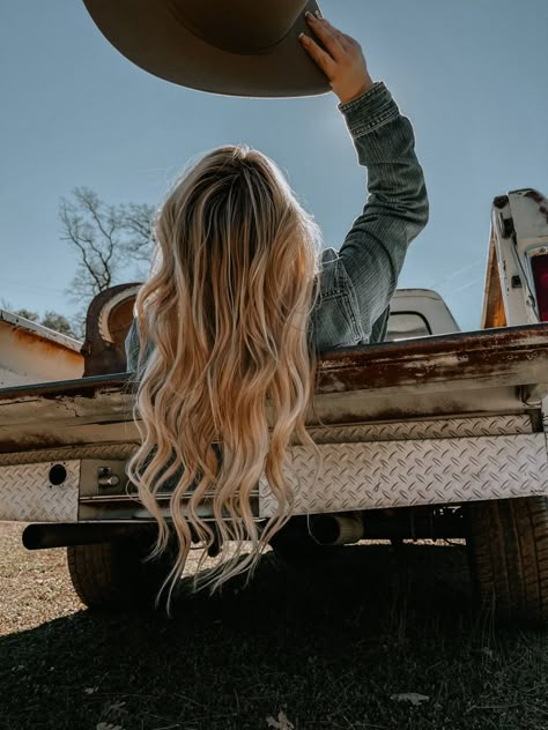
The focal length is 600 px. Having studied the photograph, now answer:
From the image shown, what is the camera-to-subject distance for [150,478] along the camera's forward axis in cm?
162

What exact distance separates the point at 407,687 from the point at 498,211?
2124mm

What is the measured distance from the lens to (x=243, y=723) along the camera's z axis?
1.73 metres

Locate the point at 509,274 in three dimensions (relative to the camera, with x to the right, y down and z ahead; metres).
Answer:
(1.11, -0.43, 2.82)

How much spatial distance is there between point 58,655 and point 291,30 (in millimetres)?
2371

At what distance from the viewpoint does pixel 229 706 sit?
1828mm

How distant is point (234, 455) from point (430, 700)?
3.19 feet

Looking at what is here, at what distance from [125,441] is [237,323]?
2.22 feet

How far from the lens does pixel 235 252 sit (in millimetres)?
1588

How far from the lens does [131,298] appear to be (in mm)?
3701

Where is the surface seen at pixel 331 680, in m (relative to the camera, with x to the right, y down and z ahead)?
(0.19, 1.02, 1.94)

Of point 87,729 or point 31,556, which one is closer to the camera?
point 87,729

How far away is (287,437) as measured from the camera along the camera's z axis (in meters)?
1.59

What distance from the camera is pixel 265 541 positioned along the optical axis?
68.7 inches

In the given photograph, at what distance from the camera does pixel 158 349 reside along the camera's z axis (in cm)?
162

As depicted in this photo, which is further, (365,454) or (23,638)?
(23,638)

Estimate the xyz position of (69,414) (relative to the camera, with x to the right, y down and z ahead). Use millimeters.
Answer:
(-615, 148, 1807)

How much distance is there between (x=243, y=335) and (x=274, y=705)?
1135mm

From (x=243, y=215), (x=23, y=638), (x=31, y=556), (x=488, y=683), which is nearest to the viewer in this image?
(x=243, y=215)

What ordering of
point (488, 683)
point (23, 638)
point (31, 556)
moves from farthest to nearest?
1. point (31, 556)
2. point (23, 638)
3. point (488, 683)

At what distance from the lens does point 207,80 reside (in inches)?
69.9

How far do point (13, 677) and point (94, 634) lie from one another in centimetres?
46
